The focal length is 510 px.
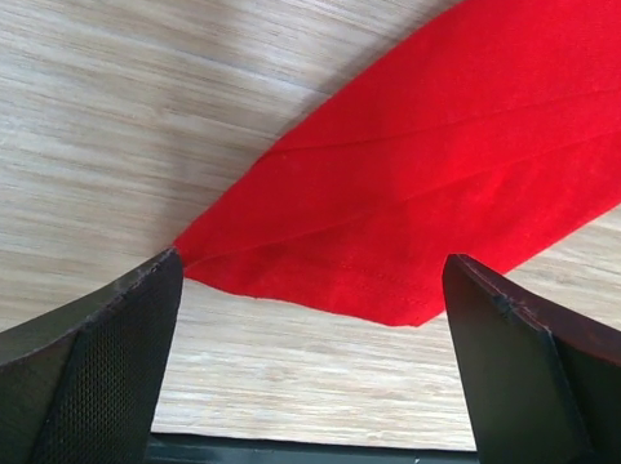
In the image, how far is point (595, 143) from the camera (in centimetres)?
18.8

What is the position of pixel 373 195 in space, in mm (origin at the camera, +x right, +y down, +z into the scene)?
(22, -13, 178)

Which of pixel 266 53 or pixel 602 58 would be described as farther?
pixel 602 58

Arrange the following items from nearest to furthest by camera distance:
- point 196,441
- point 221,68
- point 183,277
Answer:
point 221,68
point 183,277
point 196,441

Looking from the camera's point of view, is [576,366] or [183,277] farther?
[183,277]

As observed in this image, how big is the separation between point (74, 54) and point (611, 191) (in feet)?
0.651

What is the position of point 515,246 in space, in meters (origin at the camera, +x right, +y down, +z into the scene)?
(0.081, 0.006, 0.198)

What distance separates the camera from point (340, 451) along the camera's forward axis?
22.0 cm

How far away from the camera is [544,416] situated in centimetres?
9.0

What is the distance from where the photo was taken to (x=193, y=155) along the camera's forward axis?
6.36 inches

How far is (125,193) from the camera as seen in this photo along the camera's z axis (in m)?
0.162

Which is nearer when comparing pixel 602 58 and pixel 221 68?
pixel 221 68

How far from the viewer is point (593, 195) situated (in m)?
0.196

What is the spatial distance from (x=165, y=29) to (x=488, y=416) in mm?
136

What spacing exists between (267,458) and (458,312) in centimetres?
11.6

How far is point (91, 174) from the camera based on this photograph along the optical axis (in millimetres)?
157

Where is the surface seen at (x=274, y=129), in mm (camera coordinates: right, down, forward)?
(-12, -33, 164)

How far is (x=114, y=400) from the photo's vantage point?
0.353 feet

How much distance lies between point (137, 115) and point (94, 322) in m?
0.078

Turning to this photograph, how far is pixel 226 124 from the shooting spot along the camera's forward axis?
160 mm

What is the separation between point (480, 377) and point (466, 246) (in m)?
0.079

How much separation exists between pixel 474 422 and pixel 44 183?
0.141m

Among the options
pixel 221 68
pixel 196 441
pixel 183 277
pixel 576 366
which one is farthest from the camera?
pixel 196 441
